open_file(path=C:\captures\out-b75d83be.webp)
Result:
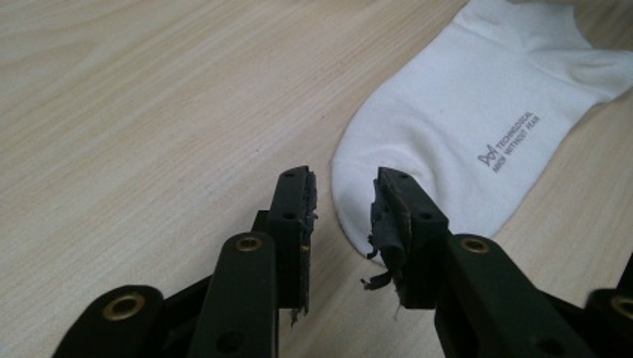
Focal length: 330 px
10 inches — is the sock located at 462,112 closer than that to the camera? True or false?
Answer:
True.
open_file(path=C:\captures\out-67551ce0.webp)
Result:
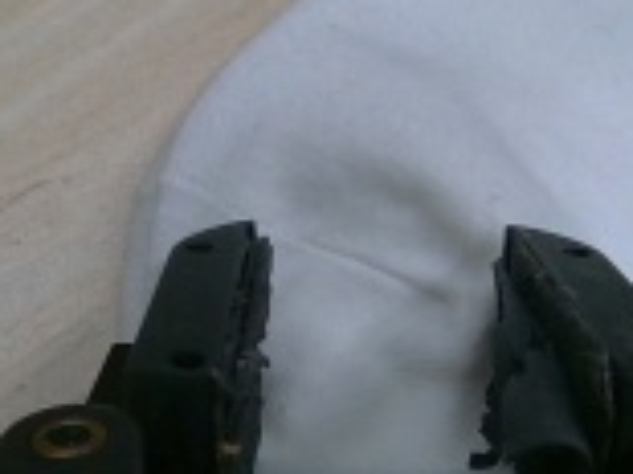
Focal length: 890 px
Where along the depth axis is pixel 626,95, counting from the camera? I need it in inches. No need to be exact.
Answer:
5 inches.
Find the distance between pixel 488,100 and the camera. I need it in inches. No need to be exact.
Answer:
5 inches.
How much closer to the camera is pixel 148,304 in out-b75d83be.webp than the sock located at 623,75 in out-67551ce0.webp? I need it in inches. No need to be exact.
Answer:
3 inches.
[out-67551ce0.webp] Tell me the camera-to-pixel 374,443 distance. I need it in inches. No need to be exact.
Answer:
4 inches.
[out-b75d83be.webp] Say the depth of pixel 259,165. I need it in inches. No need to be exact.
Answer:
5 inches.
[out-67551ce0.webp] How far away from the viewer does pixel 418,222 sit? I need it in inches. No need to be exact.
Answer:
4 inches.
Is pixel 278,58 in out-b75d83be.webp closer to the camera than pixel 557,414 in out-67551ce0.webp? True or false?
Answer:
False.
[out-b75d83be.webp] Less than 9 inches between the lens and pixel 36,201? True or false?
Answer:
True.
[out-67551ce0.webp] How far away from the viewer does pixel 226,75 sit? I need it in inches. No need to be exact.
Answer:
5 inches.
